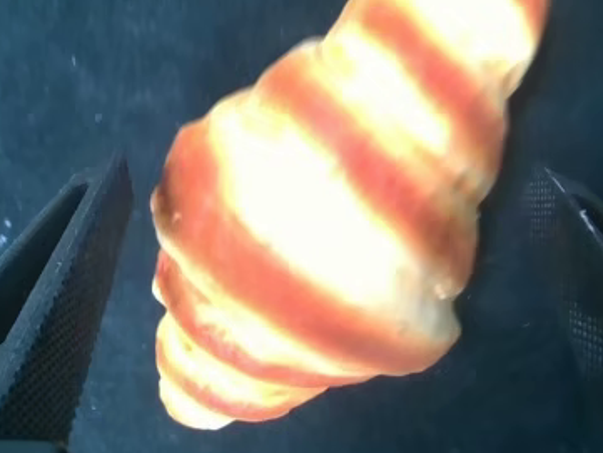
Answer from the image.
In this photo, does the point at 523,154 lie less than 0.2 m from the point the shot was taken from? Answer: Yes.
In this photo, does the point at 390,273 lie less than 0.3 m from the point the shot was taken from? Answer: Yes.
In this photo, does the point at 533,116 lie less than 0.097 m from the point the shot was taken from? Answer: No.
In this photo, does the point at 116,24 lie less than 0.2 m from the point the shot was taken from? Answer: Yes.
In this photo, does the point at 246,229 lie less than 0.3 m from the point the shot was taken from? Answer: Yes.
